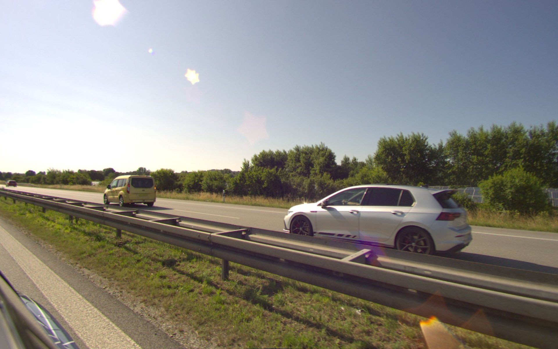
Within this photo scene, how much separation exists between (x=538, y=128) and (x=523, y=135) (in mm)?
2575

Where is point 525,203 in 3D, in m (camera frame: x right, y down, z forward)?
(16.04, 1.85, 18.52)

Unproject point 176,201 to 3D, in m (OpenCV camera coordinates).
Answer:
(-5.00, 1.40, 14.83)

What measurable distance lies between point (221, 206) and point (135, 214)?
764cm

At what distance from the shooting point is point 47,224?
9237 mm

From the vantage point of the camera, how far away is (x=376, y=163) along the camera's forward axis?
75223mm

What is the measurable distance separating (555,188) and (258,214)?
37.8 feet

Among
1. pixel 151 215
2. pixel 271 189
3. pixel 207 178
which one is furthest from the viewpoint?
pixel 207 178

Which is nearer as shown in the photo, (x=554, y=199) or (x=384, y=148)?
(x=554, y=199)

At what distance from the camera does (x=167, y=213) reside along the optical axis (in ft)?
46.2

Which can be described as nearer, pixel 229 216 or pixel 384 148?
pixel 229 216

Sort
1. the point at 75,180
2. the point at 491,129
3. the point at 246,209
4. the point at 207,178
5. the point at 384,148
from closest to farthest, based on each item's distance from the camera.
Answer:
the point at 246,209, the point at 207,178, the point at 491,129, the point at 384,148, the point at 75,180

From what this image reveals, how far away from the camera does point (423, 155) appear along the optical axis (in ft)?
239

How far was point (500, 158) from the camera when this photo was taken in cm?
5964

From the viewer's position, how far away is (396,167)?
238 ft

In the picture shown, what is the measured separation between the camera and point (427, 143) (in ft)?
234

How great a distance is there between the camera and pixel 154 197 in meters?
14.0

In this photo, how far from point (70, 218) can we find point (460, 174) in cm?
7213

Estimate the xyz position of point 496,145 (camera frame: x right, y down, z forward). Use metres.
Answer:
(44.64, -5.49, 58.38)

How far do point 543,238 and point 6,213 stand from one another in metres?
17.8

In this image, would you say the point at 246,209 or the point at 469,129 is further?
the point at 469,129

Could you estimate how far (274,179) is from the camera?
1254 inches

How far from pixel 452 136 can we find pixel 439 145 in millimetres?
5658
